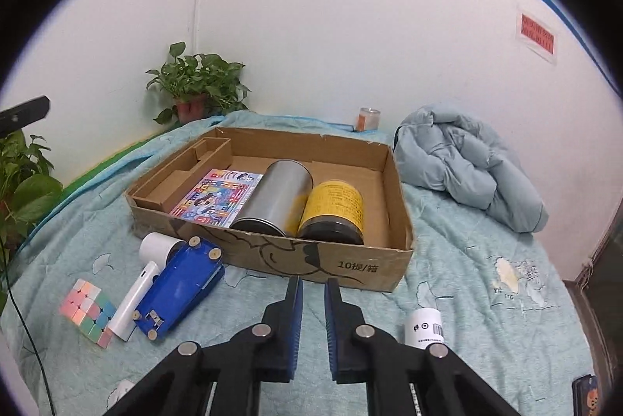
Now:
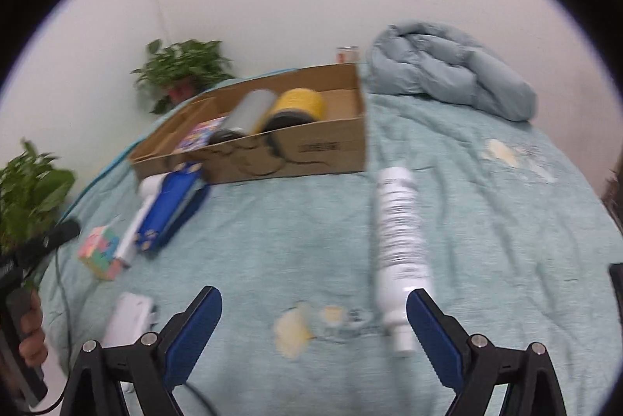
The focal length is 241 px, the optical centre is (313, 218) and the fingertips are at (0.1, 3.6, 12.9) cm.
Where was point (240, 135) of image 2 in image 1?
[274, 232]
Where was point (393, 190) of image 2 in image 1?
[428, 338]
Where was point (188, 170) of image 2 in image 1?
[205, 250]
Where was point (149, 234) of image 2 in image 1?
[154, 317]
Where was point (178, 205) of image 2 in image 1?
[194, 296]
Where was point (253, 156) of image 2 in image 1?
[284, 256]
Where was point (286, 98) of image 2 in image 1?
[328, 195]
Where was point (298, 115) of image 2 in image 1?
[344, 231]
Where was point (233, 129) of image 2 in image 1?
[266, 219]
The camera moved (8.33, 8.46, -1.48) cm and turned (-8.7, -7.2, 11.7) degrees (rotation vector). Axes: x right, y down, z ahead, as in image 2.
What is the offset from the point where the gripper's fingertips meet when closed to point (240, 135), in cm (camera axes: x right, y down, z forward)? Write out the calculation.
In image 1: (274, 232)
Lens distortion: too large to triangulate
Depth ≈ 27.9 cm
Right of the camera ≈ -9.2 cm
Down from the camera ≈ -10.4 cm
From the fingertips = (right, down, depth) − fingertips = (-9.2, -10.4, 27.9) − (0.1, 3.6, 12.9) = (-9.3, -14.0, 15.0) cm
Between the fingers? no
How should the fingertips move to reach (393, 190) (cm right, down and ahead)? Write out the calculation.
In image 1: (428, 338)
Lens distortion: too large to triangulate
Depth ≈ 20.6 cm
Right of the camera ≈ 7.2 cm
Down from the camera ≈ -2.5 cm
From the fingertips = (right, down, depth) − fingertips = (7.2, -2.5, 20.6) − (0.1, 3.6, 12.9) = (7.1, -6.1, 7.7) cm
Between the fingers? no
